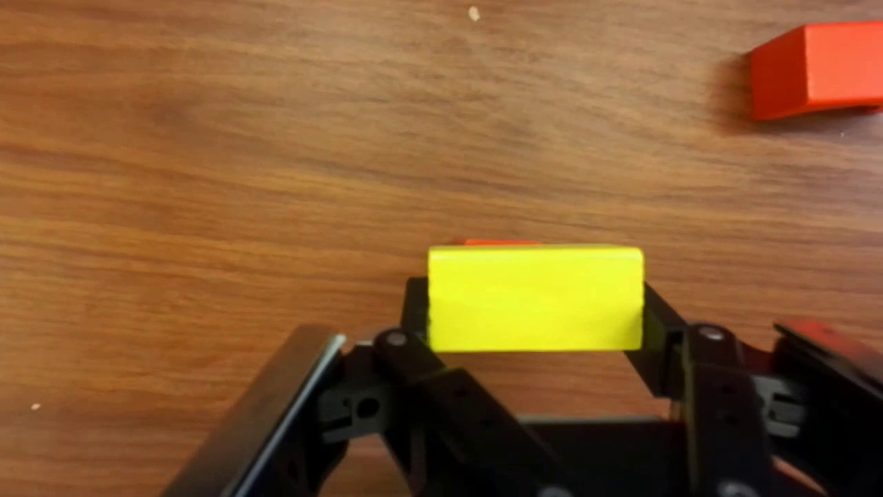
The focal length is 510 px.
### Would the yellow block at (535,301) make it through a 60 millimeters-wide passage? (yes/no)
Yes

